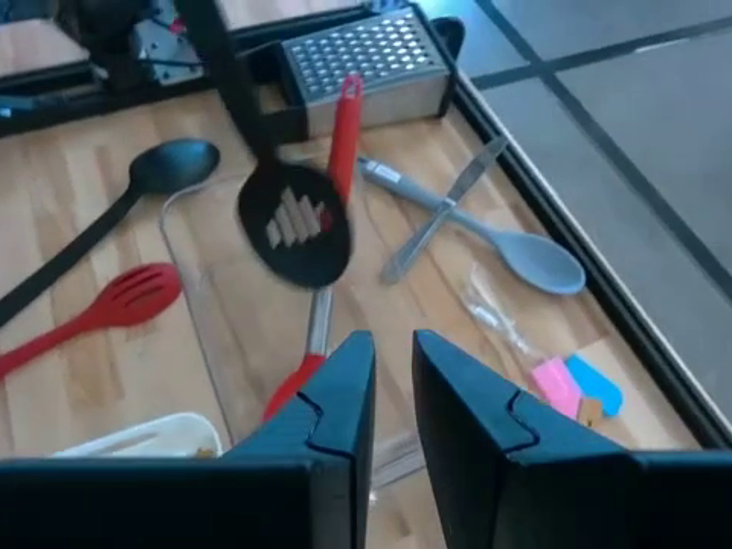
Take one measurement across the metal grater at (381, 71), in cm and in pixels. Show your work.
Actual size ≈ 16.5 cm
Edge pixels: (300, 94), (439, 56)
Apparent size = √((439 − 300)² + (94 − 56)²) = 144 px
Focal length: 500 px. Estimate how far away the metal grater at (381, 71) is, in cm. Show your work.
Depth = focal length × actual size ÷ apparent size = 500 × 16.5 ÷ 144 = 57.3 cm
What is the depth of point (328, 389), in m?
0.077
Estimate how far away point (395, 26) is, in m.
0.578
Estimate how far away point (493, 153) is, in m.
0.541
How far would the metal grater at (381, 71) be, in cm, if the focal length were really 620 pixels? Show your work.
Depth = focal length × actual size ÷ apparent size = 620 × 16.5 ÷ 144 = 71.0 cm
